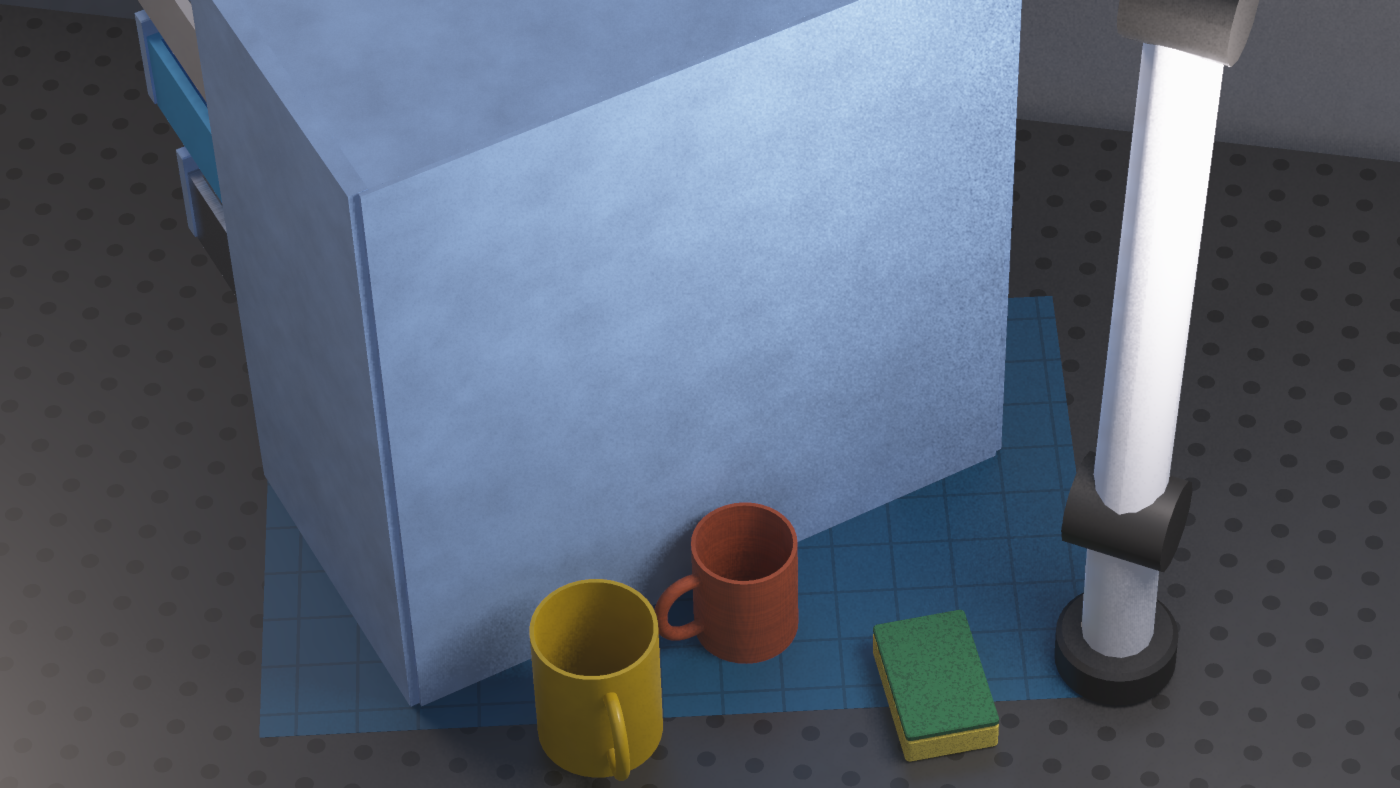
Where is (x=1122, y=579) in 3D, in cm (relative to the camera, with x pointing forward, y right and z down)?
(285.8, 28.7, 12.6)

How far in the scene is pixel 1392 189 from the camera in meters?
3.265

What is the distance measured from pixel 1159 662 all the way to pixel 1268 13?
629 mm

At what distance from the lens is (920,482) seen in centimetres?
306.9

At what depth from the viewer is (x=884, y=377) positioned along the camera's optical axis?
296.1 centimetres

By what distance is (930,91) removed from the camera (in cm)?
277.3

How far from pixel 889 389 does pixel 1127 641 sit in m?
0.246

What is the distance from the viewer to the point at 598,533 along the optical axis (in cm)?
291.8

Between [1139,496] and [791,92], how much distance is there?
363mm

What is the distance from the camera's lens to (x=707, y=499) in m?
2.954

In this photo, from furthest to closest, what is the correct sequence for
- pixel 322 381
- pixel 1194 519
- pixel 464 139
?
pixel 1194 519 > pixel 322 381 > pixel 464 139

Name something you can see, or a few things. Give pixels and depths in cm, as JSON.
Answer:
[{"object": "mug", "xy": [597, 678], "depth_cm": 282.5}]

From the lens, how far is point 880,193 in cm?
282.0

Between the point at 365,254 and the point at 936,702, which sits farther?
the point at 936,702

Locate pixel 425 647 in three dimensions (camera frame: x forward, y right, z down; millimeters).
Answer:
(2908, -190, 175)

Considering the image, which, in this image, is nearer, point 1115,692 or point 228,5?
point 228,5

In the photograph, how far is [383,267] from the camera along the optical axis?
262.4 centimetres

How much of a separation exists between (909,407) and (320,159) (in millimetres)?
578
